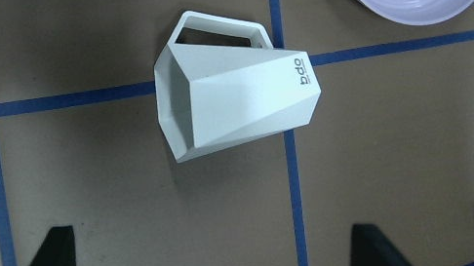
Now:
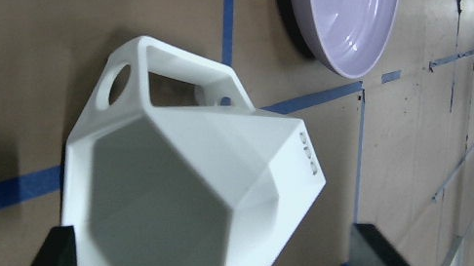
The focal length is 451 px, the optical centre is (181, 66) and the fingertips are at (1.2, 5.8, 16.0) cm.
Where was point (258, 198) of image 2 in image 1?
[220, 82]
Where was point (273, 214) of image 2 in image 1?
[238, 95]
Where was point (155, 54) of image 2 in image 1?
[199, 20]
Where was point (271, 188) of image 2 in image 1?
[237, 80]
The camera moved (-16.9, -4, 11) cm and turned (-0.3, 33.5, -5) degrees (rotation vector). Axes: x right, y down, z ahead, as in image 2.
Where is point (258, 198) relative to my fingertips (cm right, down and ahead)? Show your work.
Same point in image 1: (220, 82)
Lens distortion: small
Corrected for the turn = (220, 82) rotated by (0.3, -33.5, 5) degrees = (-66, 72)
Shift in x = -66 - 258 = -324 px
Pixels from centre = -66 - 181 = -247 px
Depth = (focal length * move right - pixels from centre * move ahead) / shift = (451 * (-16.9) - (-247) * 11) / (-324) = (-7621.9 - (-2717)) / (-324) = -4904.9 / (-324) = 15.1 cm
Right of the camera = (x - centre x) * depth / focal length = (258 - 181) * 15.1 / 451 = 2.6 cm
Down from the camera = (y - centre y) * depth / focal length = (198 - 66) * 15.1 / 451 = 4.4 cm
Offset = (right, down, depth) - fingertips = (2.6, 4.4, 15.1) - (1.2, 5.8, 16.0) = (1.4, -1.4, -0.9) cm
Between the fingers? maybe
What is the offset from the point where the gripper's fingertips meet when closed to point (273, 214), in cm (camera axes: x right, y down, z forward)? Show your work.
Same point in image 1: (238, 95)
Lens distortion: small
Corrected for the turn = (238, 95) rotated by (0.3, -33.5, 5) degrees = (-45, 88)
Shift in x = -45 - 273 = -318 px
Pixels from centre = -45 - 181 = -226 px
Depth = (focal length * move right - pixels from centre * move ahead) / shift = (451 * (-16.9) - (-226) * 11) / (-318) = (-7621.9 - (-2486)) / (-318) = -5135.9 / (-318) = 16.2 cm
Right of the camera = (x - centre x) * depth / focal length = (273 - 181) * 16.2 / 451 = 3.3 cm
Down from the camera = (y - centre y) * depth / focal length = (214 - 66) * 16.2 / 451 = 5.3 cm
Offset = (right, down, depth) - fingertips = (3.3, 5.3, 16.2) - (1.2, 5.8, 16.0) = (2.1, -0.5, 0.2) cm
Between the fingers? maybe
